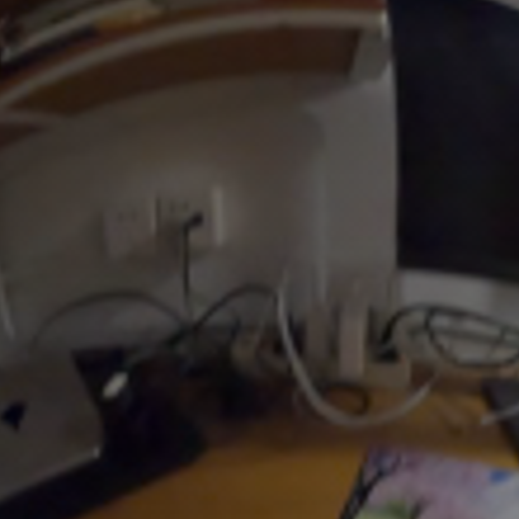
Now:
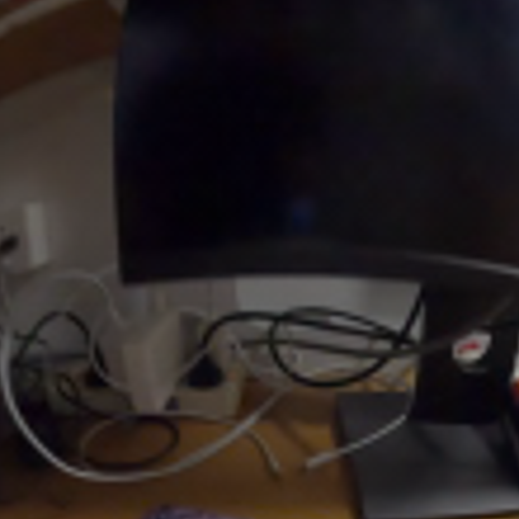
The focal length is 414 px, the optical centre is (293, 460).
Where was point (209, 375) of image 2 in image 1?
[392, 353]
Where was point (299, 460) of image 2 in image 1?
[470, 419]
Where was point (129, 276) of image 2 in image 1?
[404, 265]
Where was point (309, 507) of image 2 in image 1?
[487, 452]
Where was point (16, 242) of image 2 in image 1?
[202, 220]
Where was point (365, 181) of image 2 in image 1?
out of view
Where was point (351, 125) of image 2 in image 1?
out of view
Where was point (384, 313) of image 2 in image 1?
[505, 316]
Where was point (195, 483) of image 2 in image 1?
[398, 432]
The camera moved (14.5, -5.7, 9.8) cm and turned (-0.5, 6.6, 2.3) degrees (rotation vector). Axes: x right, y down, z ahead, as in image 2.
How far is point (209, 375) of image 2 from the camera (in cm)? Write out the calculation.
Match in image 1: (392, 353)
Lens distortion: small
Without the rotation = (392, 353) rotated by (0.5, -6.6, -2.3) degrees = (339, 348)
Parallax in x = 339 - 209 = 130 px
Pixels from centre = 339 - 293 = 46 px
Depth = (focal length * move right - pixels from centre * move ahead) / parallax = (414 * 14.5 - 46 * 9.8) / 130 = (6003 - 450.8) / 130 = 5552.2 / 130 = 42.7 cm
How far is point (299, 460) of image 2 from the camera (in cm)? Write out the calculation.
Match in image 1: (470, 419)
Lens distortion: too large to triangulate
Estimated depth: about 37.7 cm
